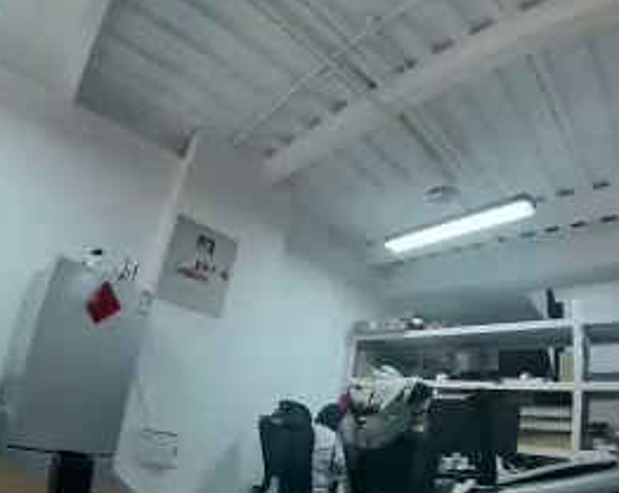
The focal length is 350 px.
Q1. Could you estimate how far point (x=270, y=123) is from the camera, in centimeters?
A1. 260 centimeters

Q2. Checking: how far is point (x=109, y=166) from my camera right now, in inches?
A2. 90 inches

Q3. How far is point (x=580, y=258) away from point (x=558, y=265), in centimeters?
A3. 20 centimeters

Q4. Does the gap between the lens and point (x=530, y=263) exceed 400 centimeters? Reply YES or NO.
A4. NO

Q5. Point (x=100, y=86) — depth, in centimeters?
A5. 235 centimeters

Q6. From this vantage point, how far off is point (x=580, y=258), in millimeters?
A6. 2798 millimeters

